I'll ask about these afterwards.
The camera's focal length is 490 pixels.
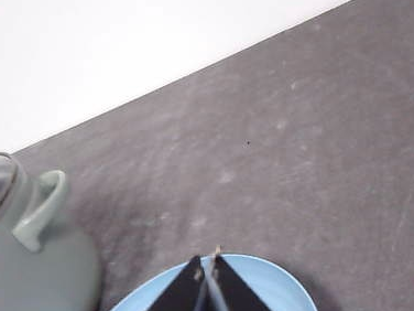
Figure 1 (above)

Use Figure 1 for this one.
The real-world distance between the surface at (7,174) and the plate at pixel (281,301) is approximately twenty-six centimetres.
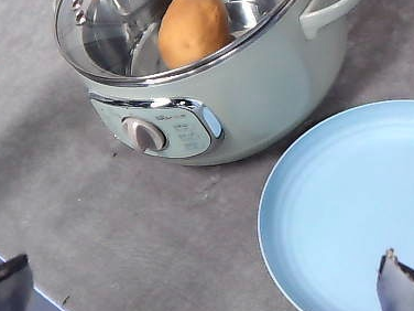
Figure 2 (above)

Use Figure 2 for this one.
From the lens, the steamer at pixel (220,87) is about thirty-seven centimetres away.
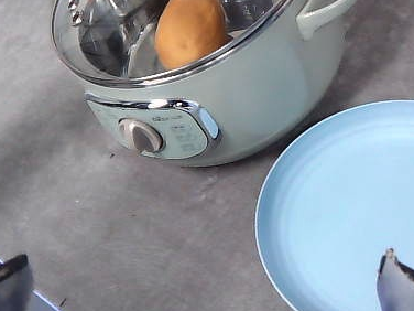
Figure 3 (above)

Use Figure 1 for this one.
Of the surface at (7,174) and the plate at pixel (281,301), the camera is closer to the plate at pixel (281,301).
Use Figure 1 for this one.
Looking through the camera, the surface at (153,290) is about thirty-nine centimetres away.
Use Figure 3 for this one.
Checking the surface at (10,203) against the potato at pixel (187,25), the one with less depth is the potato at pixel (187,25).
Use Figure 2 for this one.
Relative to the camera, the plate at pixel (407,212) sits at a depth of thirty-eight centimetres.
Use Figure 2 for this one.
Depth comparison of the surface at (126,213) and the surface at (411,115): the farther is the surface at (126,213).
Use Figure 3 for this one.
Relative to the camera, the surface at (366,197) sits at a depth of forty centimetres.
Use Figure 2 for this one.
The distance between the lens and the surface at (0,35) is seventy-six centimetres.
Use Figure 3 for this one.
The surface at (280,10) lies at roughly thirty-six centimetres from the camera.
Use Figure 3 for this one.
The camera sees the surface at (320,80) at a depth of forty-two centimetres.
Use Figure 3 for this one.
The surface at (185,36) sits forty-four centimetres from the camera.
